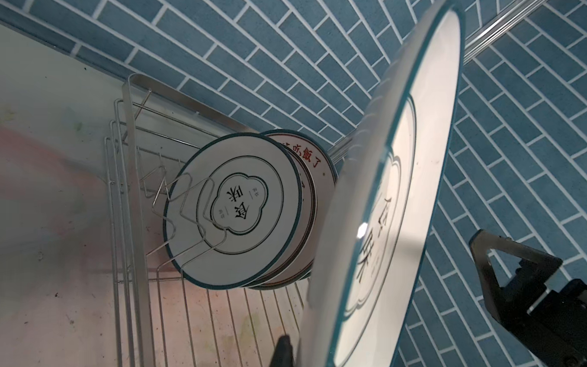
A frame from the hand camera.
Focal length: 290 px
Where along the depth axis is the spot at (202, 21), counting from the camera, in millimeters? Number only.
460

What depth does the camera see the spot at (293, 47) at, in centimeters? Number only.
55.4

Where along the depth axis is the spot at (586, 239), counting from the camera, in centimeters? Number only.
53.1

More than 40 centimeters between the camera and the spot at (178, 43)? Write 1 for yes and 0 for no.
1

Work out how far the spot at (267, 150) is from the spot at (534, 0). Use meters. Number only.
0.726

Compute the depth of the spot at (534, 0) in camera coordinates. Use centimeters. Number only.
63.9

